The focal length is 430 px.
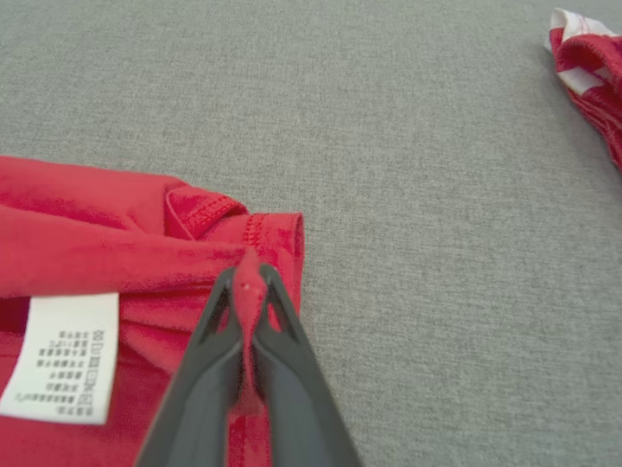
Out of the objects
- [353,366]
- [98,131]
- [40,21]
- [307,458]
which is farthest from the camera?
[40,21]

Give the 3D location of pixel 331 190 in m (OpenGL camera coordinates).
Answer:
(0.008, 0.019, -0.193)

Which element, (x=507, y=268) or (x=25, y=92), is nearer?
(x=507, y=268)

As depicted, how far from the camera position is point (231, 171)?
0.192 metres

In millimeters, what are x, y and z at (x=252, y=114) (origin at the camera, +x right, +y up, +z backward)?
(-30, 60, -217)

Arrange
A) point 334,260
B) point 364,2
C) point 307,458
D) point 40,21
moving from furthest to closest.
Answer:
point 364,2, point 40,21, point 334,260, point 307,458

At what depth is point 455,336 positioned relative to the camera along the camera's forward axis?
0.533 feet

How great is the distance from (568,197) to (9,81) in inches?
11.32

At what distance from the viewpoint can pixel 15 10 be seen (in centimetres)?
26.5

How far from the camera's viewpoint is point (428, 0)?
322mm

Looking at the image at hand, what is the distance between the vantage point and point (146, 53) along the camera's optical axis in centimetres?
24.2

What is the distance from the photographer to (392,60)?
26.0 centimetres

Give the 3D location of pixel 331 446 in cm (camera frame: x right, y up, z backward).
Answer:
(0.3, -3.0, -6.1)

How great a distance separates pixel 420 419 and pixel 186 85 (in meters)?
0.192

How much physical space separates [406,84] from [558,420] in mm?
173

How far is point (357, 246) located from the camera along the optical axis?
17.8 centimetres

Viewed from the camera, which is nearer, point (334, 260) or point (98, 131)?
point (334, 260)

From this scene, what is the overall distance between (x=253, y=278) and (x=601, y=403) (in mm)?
132

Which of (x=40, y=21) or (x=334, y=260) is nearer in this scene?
(x=334, y=260)

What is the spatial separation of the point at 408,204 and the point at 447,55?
0.410 feet

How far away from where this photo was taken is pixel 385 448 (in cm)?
13.9

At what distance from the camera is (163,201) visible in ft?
0.483

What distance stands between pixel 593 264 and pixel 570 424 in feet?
0.222
